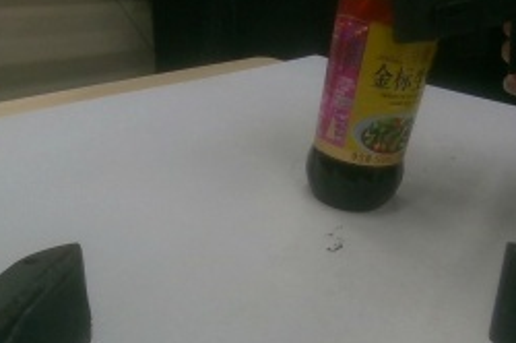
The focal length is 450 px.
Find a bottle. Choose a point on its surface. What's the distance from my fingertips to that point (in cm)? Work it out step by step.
Where the fingertips would meet: pixel (281, 263), depth ≈ 11.4 cm
Bottle: pixel (378, 69), depth ≈ 25.5 cm
Forward = object depth - fingertip depth = 25.5 - 11.4 = 14.1 cm
Right of the fingertips ≈ 6.7 cm
Down from the fingertips ≈ -10.1 cm
Straight-line distance = √(forward² + right² + down²) = √(14.1² + 6.7² + (-10.1)²) = 18.6 cm
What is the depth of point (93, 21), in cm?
159.5
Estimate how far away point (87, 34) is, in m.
1.603
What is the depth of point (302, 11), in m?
1.080
